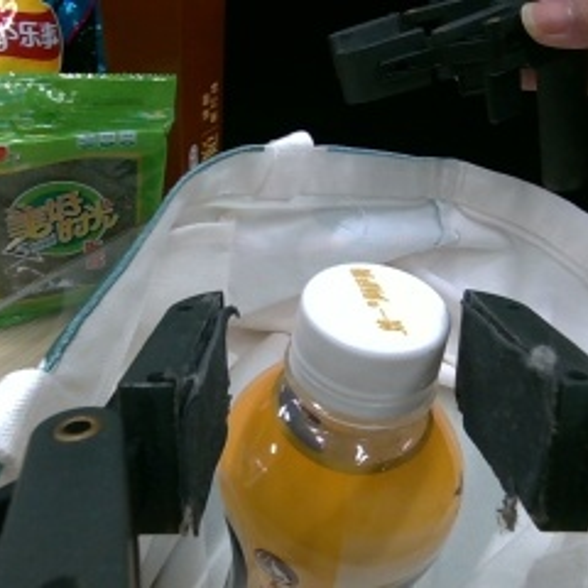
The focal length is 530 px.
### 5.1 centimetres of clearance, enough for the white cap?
yes

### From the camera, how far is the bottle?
10.8 centimetres.

